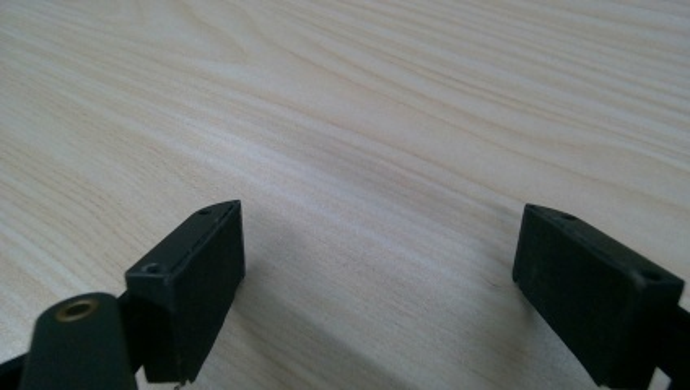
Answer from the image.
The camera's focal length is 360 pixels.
Input: Give me the range from the camera to point x=288, y=366. [cm]
Output: 9.2 centimeters.
Input: Estimate the distance between the camera and point x=218, y=194. [cm]
Output: 11.6 centimeters or so.
Input: Say how far point x=371, y=345 is from point x=375, y=281. [cm]
Output: They're about 1.7 centimeters apart.
